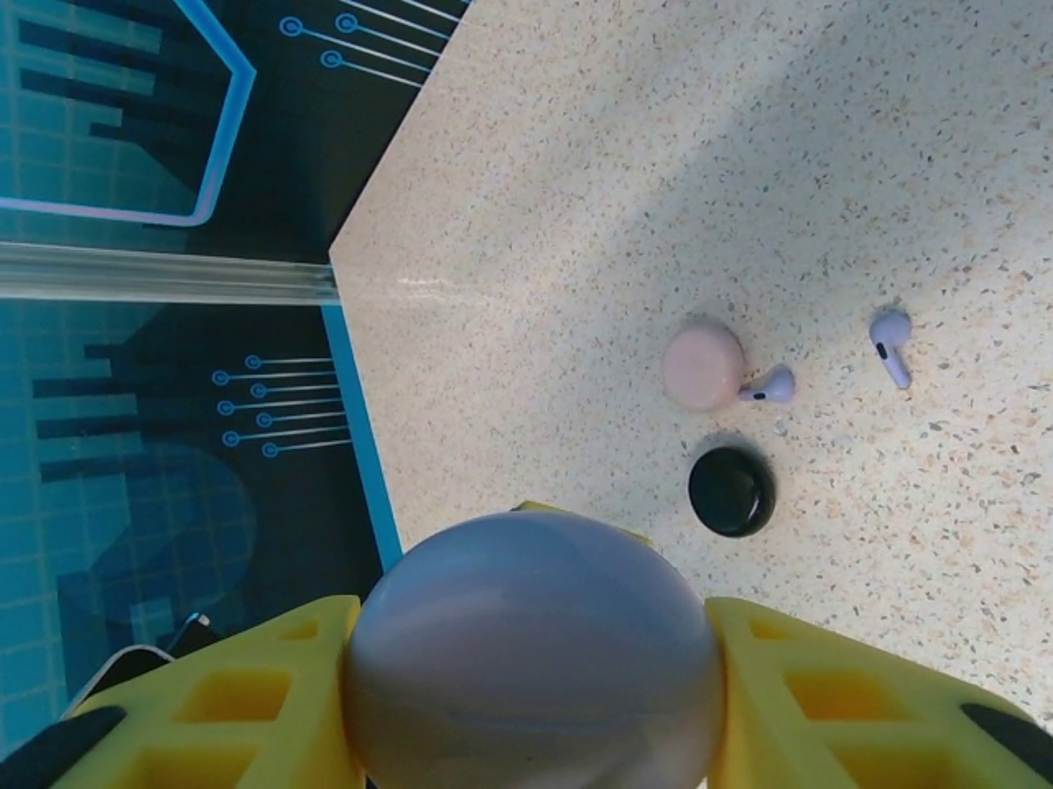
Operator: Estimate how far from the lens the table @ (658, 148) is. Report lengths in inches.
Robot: Approximately 15.1 in
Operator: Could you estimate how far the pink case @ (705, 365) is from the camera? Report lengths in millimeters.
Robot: Approximately 350 mm
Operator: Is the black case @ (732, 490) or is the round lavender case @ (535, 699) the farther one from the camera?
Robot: The black case
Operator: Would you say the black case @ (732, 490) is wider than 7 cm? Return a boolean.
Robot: False
